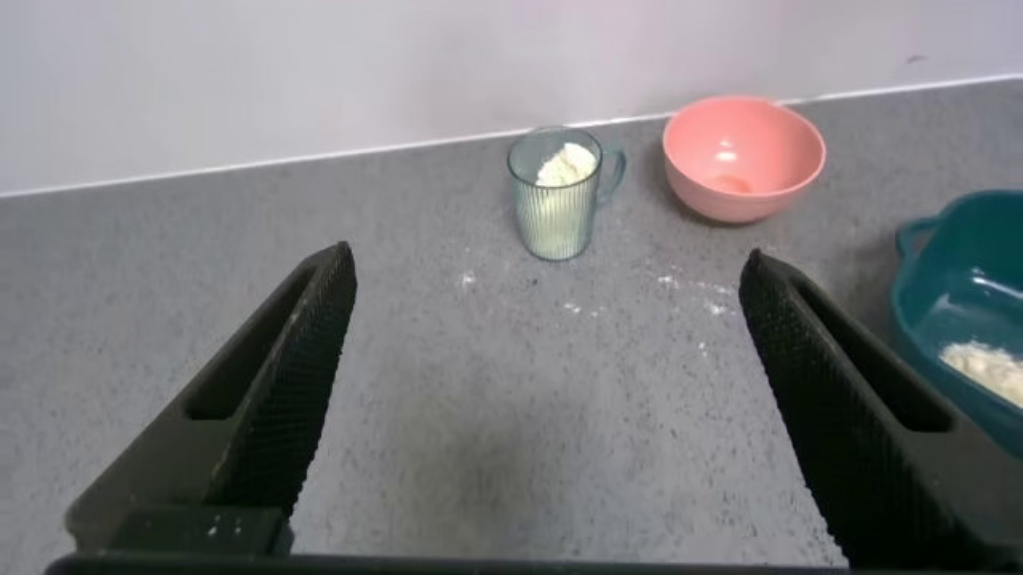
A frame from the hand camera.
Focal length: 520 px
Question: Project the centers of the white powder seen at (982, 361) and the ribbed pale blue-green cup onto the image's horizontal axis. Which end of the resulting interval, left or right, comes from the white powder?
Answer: Right

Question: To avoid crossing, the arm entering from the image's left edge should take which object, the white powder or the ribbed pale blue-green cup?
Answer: The ribbed pale blue-green cup

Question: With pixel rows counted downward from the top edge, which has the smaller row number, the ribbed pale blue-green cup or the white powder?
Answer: The ribbed pale blue-green cup

